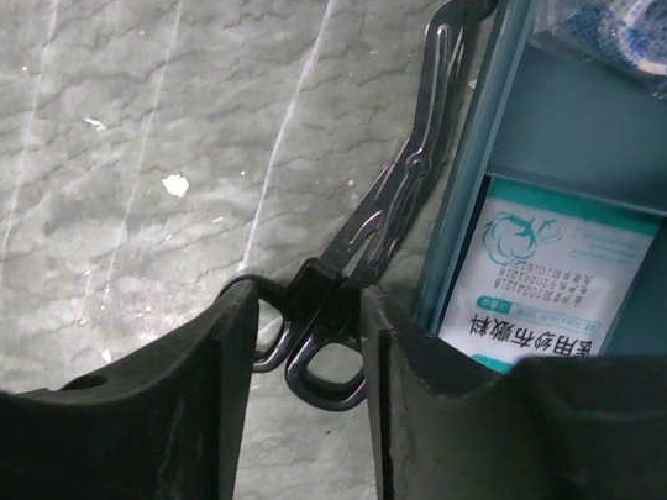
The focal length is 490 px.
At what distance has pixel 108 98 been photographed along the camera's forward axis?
14.4 cm

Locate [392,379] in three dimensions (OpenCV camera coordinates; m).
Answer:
(0.010, 0.022, 0.084)

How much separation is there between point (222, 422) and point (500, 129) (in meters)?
0.113

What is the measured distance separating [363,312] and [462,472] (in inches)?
3.41

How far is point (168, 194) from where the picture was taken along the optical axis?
0.504ft

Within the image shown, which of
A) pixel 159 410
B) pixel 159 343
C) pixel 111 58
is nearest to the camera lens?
pixel 159 410

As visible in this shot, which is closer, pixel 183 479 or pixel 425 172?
pixel 183 479

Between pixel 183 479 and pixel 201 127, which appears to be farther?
pixel 201 127

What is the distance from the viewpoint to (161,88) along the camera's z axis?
14.3 cm

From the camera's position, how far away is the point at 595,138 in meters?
0.148

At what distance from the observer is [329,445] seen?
185 millimetres

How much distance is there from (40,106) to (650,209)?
0.184m

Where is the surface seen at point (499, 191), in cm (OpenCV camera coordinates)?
(5.2, -1.8, 15.1)

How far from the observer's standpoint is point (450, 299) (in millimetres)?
166

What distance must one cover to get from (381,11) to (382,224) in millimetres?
63

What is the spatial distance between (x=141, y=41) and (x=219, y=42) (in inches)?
0.90

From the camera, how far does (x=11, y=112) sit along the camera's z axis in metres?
0.145

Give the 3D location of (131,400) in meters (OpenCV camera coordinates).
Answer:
(-0.025, 0.019, 0.061)

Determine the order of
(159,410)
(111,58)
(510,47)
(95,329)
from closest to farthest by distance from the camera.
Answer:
(159,410)
(510,47)
(111,58)
(95,329)

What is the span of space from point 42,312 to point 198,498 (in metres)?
0.115

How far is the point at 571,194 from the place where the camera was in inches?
5.59

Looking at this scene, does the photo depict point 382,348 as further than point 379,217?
No

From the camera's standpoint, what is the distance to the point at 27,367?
0.173m
